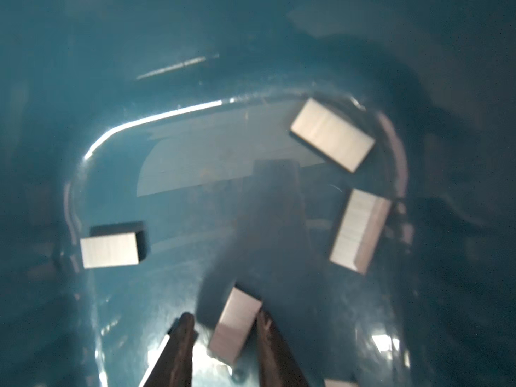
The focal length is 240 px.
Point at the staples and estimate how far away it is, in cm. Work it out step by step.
Position in the image: (235, 326)
Endpoints: (219, 361), (248, 294)
Apparent span = sqrt((248 - 219)**2 + (361 - 294)**2) = 73 px
Physical span ~ 2.9 cm
Distance from the camera = focal length * physical span / apparent span = 240 * 2.9 / 73 = 9.5 cm
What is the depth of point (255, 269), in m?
0.094
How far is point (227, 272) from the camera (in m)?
0.096
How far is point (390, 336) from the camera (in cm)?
8.4
